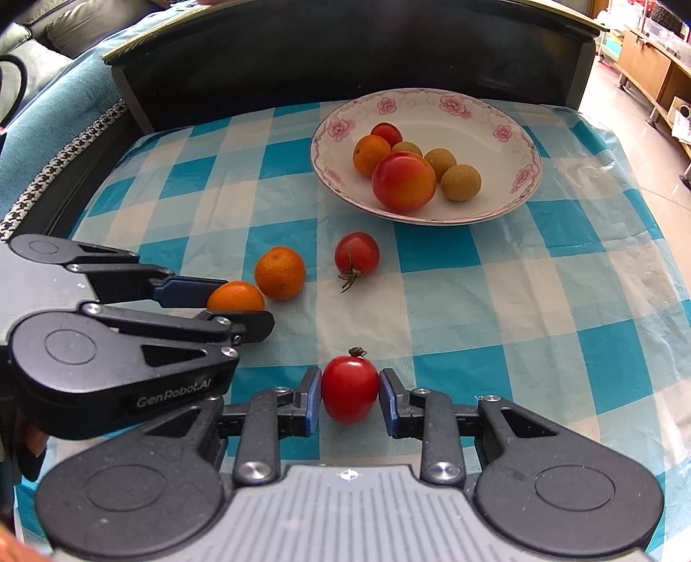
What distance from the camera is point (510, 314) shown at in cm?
18.5

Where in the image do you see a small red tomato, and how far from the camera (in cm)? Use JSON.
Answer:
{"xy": [350, 394], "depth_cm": 12.8}

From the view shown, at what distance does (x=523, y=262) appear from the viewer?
0.655 feet

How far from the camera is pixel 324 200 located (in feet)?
0.81

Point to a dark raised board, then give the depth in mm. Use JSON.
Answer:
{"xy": [346, 56], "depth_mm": 278}

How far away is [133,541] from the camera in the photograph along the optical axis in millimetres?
33

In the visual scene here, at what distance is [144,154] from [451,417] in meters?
0.44

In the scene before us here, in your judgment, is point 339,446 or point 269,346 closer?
point 339,446

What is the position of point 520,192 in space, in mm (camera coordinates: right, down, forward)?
(120, -77, 194)

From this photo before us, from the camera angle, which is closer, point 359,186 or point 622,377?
point 622,377

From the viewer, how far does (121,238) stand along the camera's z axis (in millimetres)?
258

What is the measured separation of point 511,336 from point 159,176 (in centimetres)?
36.7

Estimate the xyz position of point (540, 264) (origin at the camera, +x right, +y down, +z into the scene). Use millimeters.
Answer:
(134, -27, 197)

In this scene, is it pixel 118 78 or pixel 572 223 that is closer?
pixel 572 223

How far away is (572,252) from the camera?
0.644 ft

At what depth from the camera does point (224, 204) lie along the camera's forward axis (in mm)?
258

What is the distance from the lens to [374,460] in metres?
0.16

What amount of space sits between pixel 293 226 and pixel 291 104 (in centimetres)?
20.9

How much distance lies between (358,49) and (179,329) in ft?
1.08
